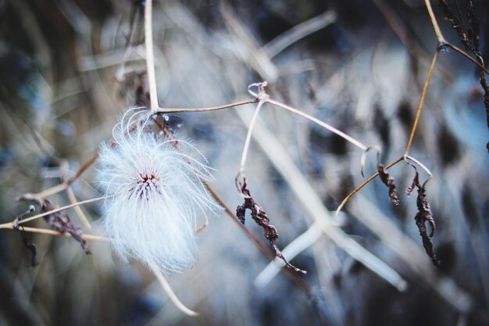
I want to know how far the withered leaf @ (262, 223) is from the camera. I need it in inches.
4
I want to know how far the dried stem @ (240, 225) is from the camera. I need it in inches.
6
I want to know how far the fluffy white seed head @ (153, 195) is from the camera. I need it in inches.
5
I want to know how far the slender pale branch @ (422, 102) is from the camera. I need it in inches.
5
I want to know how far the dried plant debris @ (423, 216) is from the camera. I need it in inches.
4
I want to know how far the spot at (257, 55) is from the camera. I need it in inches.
8
